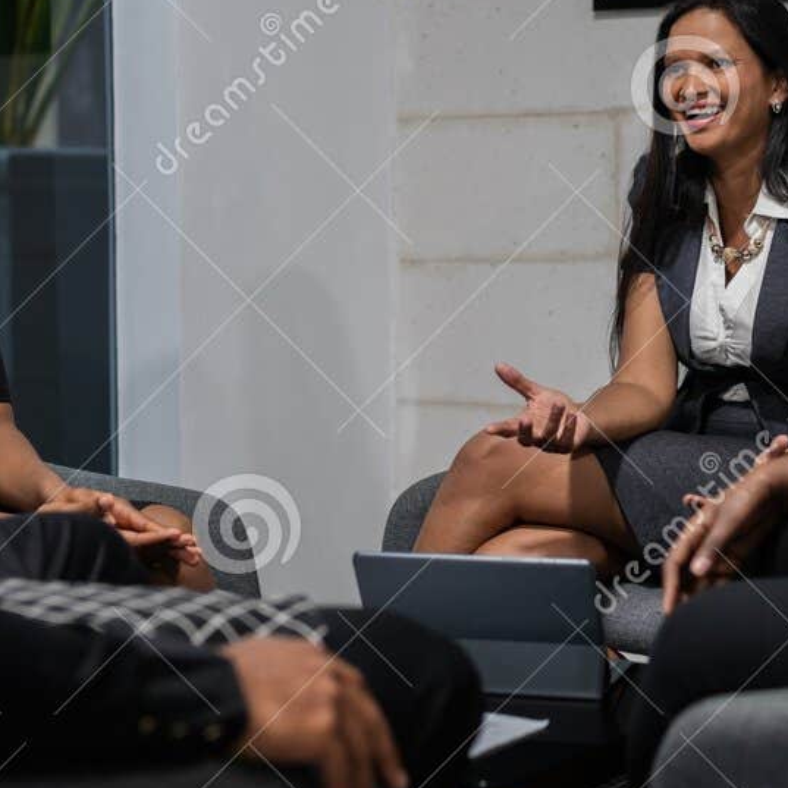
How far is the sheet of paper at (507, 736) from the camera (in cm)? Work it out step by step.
Edges: (468, 754), (548, 720)
Physical size ≈ 8.7 cm
Size in pixels = sqrt((548 - 468)^2 + (754 - 720)^2) = 87 px
Focal length ≈ 1830 px
Depth = focal length * physical size / size in pixels = 1830 * 8.7 / 87 = 183.0 cm
